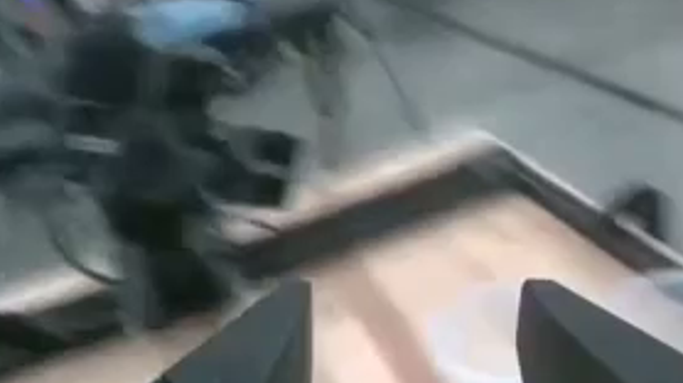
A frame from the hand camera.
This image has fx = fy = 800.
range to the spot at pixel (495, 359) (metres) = 0.601
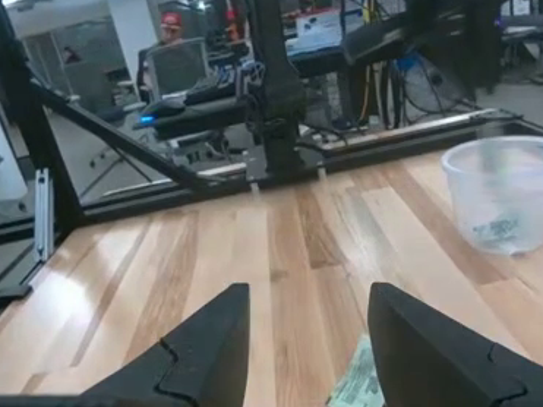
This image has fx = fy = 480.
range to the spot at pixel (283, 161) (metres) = 0.737
